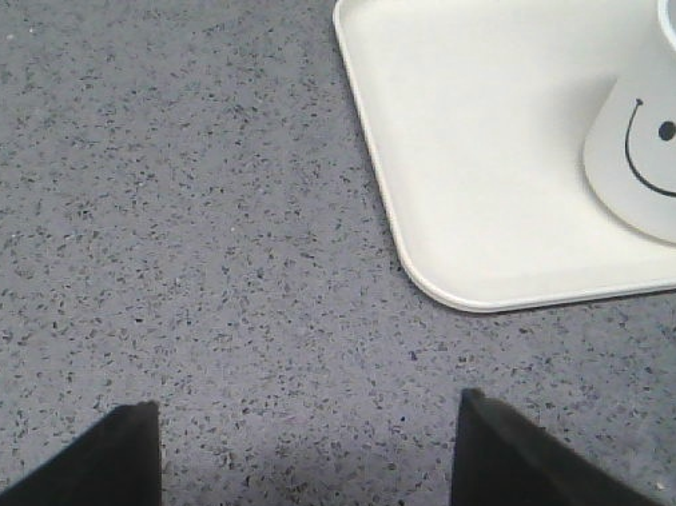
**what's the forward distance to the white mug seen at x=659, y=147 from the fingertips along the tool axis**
It's 178 millimeters.

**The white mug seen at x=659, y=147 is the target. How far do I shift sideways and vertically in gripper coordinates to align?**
It's 147 millimeters to the right and 32 millimeters up.

